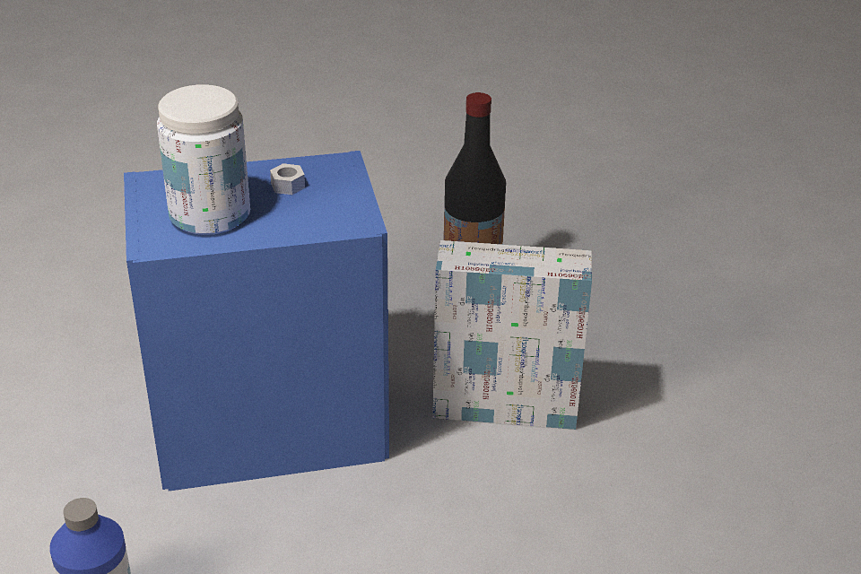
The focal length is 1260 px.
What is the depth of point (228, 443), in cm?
136.0
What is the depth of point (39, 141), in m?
1.998
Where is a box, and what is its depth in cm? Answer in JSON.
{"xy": [509, 333], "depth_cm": 139.7}
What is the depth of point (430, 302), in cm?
166.7
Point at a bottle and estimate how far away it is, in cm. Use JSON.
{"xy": [88, 542], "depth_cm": 116.4}
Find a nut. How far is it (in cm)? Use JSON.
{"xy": [287, 178], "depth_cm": 129.6}
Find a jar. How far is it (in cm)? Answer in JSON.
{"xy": [204, 159], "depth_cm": 118.4}
